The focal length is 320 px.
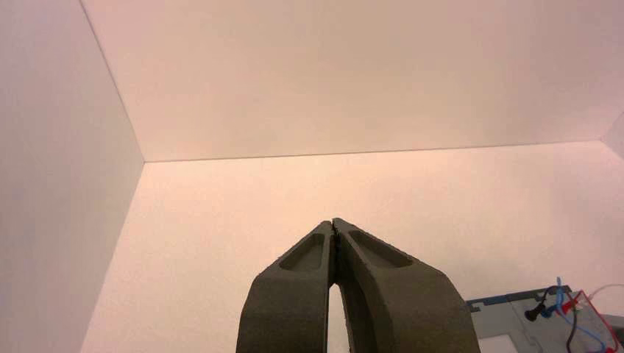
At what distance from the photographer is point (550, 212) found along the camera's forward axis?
65.1cm

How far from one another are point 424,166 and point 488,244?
217 millimetres

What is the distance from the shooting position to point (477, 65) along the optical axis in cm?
63.5

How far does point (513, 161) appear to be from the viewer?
755 mm

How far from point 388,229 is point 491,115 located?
1.245 feet

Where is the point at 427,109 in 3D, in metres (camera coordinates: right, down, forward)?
(0.254, -0.149, 0.693)

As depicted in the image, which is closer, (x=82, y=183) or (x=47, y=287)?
(x=47, y=287)

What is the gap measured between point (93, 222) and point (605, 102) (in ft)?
3.576

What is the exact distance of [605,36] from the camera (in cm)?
62.5

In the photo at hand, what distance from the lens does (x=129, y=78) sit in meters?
0.570

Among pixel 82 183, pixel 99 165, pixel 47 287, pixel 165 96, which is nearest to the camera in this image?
pixel 47 287

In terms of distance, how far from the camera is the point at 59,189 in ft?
1.396

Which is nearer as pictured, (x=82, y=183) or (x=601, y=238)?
(x=82, y=183)

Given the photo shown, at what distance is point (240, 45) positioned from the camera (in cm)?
55.4

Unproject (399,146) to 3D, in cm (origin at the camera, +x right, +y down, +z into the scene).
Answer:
(20.9, -7.4, 76.0)

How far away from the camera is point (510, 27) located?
1.933 feet

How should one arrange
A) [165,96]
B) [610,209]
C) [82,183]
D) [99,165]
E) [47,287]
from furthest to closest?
1. [610,209]
2. [165,96]
3. [99,165]
4. [82,183]
5. [47,287]

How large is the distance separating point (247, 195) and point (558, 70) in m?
0.703

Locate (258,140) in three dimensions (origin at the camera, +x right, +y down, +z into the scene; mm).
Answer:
(-115, -82, 699)

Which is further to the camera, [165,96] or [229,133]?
[229,133]

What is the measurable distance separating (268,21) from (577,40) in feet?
1.979

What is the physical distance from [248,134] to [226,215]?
0.183 meters

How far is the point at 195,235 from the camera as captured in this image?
58.3 cm
